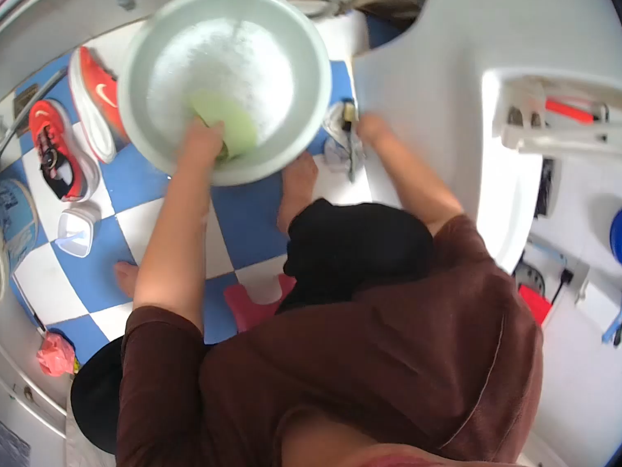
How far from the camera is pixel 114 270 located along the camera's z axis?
1.684ft

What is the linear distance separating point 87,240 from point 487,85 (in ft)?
2.572

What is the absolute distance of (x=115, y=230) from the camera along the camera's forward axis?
1.581 ft

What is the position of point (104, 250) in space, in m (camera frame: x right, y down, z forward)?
(-0.516, 0.049, 0.479)

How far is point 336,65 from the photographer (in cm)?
55.6

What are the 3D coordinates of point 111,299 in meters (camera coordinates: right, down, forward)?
(-0.573, 0.196, 0.543)

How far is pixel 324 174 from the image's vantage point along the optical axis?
648 mm

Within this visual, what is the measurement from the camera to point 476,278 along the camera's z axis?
0.622 feet

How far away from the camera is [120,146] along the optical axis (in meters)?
0.380

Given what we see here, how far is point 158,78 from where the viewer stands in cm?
36.2

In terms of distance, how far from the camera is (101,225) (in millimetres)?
455

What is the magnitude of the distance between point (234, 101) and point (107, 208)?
389 mm

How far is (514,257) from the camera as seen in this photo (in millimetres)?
559

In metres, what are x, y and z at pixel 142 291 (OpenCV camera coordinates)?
(-0.203, 0.073, 0.252)

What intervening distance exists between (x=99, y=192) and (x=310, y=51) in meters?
0.558
